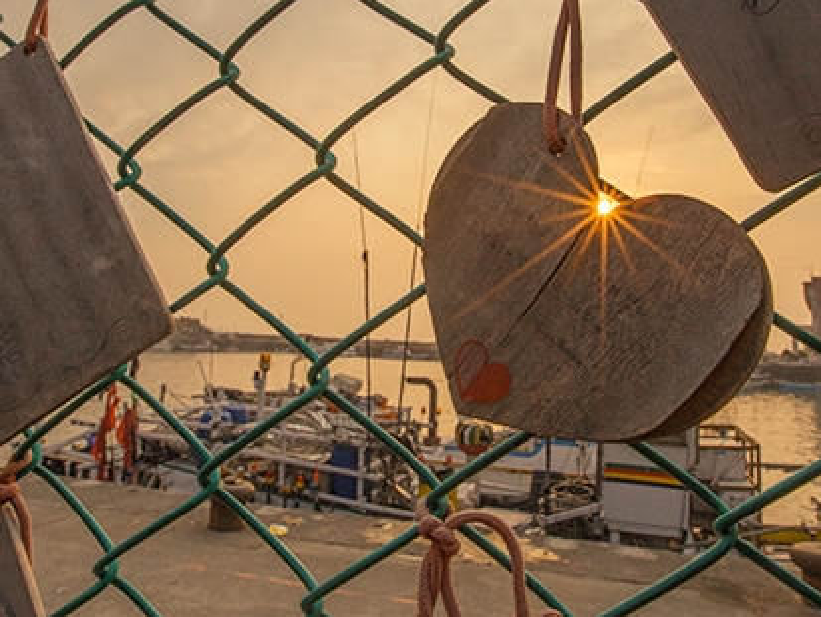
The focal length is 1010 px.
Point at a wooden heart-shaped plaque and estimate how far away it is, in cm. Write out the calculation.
Position in the image: (583, 291)
Endpoints: (432, 196), (738, 387)
Size in the image = √((738 − 432)² + (387 − 196)²) = 361 px
True size ≈ 10.0 cm
Depth = focal length × true size / size in the image = 1010 × 10.0 / 361 = 28.0 cm
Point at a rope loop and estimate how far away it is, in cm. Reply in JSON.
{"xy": [567, 22], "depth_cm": 31.1}
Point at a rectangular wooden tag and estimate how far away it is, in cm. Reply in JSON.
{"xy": [10, 253], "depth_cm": 35.8}
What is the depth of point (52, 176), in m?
0.357
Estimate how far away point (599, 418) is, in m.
0.269
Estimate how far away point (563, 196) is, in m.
0.292
